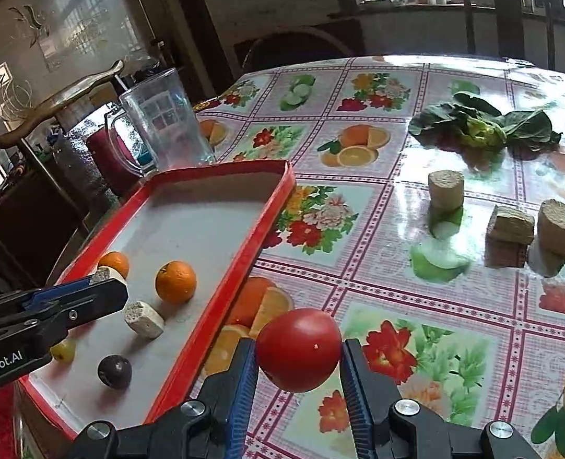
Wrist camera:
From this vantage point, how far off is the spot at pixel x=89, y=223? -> 54.9 centimetres.
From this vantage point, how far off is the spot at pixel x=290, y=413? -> 15.9 centimetres.
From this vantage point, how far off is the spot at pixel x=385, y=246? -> 23.4 centimetres.
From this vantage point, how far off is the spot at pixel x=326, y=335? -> 10.8 centimetres.
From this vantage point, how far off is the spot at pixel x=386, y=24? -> 126.7 centimetres.
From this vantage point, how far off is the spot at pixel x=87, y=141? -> 50.0 centimetres.
